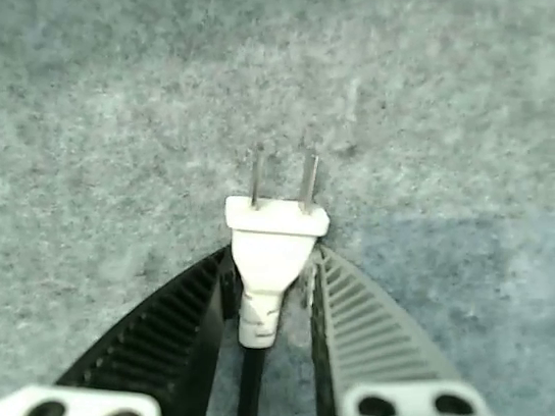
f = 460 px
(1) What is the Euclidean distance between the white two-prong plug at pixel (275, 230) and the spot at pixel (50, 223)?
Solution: 5.7 centimeters
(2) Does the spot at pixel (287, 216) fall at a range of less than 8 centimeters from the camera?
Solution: no
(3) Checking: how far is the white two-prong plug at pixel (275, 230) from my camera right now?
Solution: 11.6 centimeters
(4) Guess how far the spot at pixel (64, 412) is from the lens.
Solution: 7.1 centimeters
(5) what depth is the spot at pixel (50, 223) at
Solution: 11.6 centimeters
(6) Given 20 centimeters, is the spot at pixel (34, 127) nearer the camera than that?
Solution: yes
